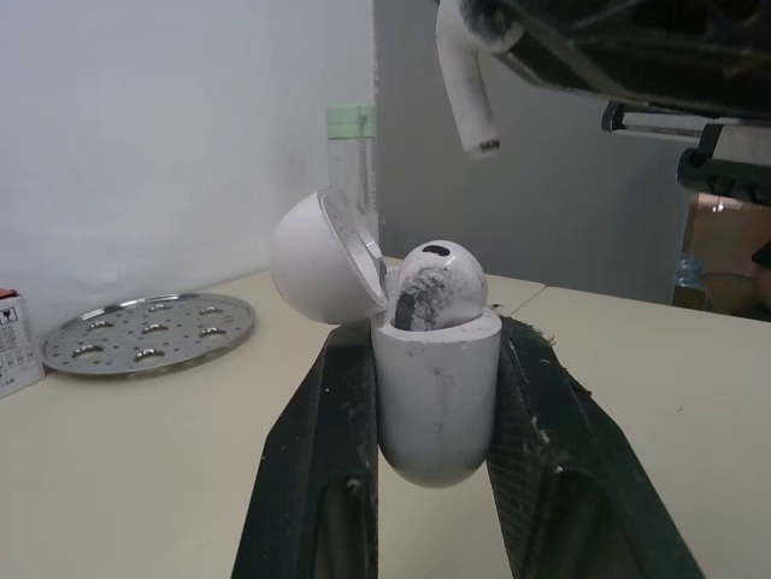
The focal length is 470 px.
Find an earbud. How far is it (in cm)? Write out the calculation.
Pixel: (442, 282)
Edge pixels: (398, 286), (486, 286)
Apparent size = 486 - 398 = 88 px
Real size ~ 1.4 cm
Depth = focal length * real size / apparent size = 470 * 1.4 / 88 = 7.5 cm
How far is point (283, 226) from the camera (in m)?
0.075
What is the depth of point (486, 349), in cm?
6.9
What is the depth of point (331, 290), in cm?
7.3
